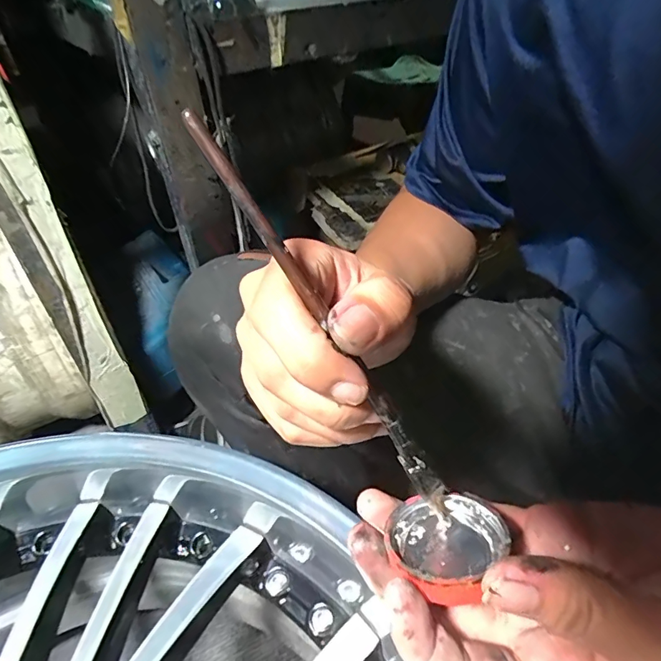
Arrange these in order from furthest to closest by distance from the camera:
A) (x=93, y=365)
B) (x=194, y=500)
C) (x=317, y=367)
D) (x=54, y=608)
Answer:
(x=93, y=365), (x=194, y=500), (x=54, y=608), (x=317, y=367)

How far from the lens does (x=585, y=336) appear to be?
363 mm

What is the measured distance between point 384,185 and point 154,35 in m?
0.55

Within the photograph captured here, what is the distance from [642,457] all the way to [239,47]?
1.605 ft

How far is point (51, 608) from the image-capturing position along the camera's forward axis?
10.55 inches

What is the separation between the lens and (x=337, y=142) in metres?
1.40

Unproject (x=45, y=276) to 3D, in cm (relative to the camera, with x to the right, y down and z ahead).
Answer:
(-25.9, -4.9, 40.8)

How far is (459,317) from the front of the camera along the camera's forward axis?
1.244ft

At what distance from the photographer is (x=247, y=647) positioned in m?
0.44

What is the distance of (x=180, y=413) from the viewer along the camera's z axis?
0.86m

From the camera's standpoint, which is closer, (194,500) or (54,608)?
(54,608)

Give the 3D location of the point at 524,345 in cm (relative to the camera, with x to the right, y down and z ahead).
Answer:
(16.4, 1.2, 38.0)

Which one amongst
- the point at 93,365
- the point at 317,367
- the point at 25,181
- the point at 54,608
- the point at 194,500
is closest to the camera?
the point at 317,367

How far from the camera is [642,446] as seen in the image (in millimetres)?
323

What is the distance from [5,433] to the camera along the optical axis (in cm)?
54.2

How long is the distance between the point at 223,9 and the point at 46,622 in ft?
1.67

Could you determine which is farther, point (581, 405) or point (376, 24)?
point (376, 24)

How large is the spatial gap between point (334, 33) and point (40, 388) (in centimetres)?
53.2

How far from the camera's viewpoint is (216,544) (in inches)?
12.90

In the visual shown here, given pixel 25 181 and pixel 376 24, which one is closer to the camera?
pixel 25 181

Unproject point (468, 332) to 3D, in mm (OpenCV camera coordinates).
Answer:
(113, 1, 369)

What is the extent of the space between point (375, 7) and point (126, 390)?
1.682ft

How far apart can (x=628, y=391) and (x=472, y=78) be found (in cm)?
25.3
